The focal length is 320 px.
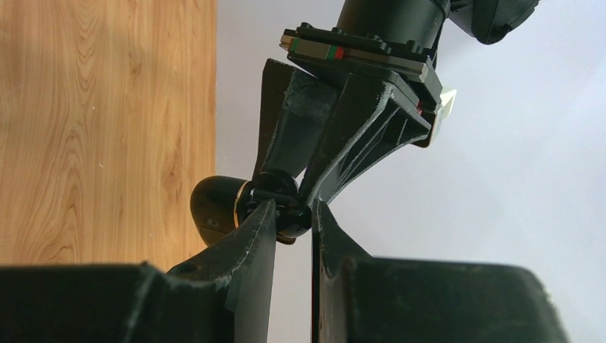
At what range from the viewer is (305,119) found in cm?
17.4

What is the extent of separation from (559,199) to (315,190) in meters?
0.583

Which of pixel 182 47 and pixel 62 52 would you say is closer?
pixel 62 52

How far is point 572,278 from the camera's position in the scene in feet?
1.724

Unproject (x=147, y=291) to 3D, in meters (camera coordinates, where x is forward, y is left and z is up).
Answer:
(0.035, 0.017, -0.013)

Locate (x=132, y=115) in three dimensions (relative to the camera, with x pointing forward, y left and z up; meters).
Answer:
(0.414, 0.224, 0.074)

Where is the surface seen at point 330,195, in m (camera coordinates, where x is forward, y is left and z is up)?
(0.169, -0.015, -0.013)

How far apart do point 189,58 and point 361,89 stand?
50.8cm

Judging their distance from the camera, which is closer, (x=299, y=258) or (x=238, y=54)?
(x=299, y=258)

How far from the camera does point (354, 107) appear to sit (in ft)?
0.469

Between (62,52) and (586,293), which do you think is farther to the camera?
(586,293)

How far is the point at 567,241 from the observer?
53.2cm

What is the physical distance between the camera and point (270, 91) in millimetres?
169

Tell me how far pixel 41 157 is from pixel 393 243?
0.518 metres

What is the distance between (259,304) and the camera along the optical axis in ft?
0.309

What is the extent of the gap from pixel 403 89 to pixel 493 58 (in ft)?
1.793

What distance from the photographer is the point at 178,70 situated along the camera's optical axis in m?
0.526

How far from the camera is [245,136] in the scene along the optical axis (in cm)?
65.3

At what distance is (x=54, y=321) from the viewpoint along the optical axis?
3.1 cm

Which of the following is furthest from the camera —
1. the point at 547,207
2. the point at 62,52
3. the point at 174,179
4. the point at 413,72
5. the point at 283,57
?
the point at 283,57

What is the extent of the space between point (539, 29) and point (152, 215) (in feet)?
2.375

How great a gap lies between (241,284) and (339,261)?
0.024 meters

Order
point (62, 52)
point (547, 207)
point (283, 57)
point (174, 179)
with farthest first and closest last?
point (283, 57) → point (547, 207) → point (174, 179) → point (62, 52)
